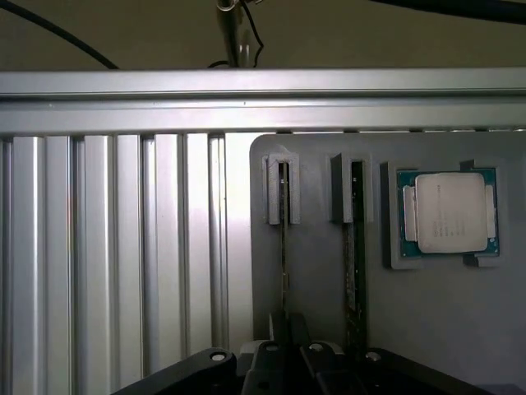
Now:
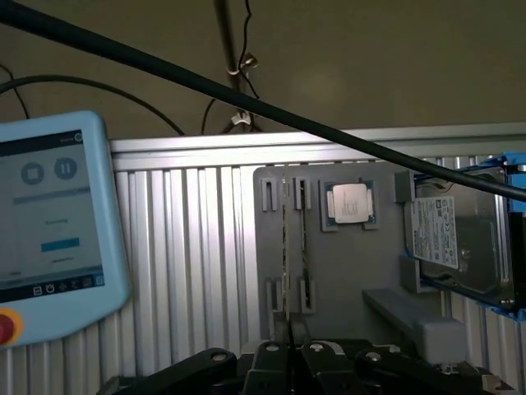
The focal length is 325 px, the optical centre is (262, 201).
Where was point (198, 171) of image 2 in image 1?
[141, 139]
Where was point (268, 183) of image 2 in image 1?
[282, 165]
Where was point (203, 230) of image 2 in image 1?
[148, 257]
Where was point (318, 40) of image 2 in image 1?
[332, 18]
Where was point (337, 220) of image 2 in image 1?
[422, 248]
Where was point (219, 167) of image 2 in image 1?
[182, 133]
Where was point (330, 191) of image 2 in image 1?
[410, 186]
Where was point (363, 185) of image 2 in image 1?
[478, 176]
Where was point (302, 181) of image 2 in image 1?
[357, 163]
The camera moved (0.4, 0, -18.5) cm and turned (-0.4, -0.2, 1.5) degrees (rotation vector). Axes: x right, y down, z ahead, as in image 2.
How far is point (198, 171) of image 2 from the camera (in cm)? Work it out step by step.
In image 1: (141, 139)
Lens distortion: small
With the camera's turn undone = (141, 139) rotated by (0.4, 0.2, -1.5) degrees = (141, 140)
Disparity in x = 141 - 198 = -57 px
Pixels from centre = 141 - 262 = -121 px
Depth = (focal length · move right - pixels from centre · move ahead) / disparity = (325 · 0.4 - (-121) · (-18.5)) / (-57) = (130 - 2238.5) / (-57) = -2108.5 / (-57) = 37.0 cm
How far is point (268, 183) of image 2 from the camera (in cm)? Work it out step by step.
In image 1: (282, 165)
Lens distortion: small
With the camera's turn undone = (282, 165) rotated by (0.4, 0.2, -1.5) degrees = (282, 162)
Disparity in y = 162 - 183 = -21 px
Pixels from centre = 162 - 201 = -39 px
Depth = (focal length · move down - pixels from centre · move ahead) / disparity = (325 · 0 - (-39) · (-18.5)) / (-21) = (0 - 721.5) / (-21) = -721.5 / (-21) = 34.4 cm
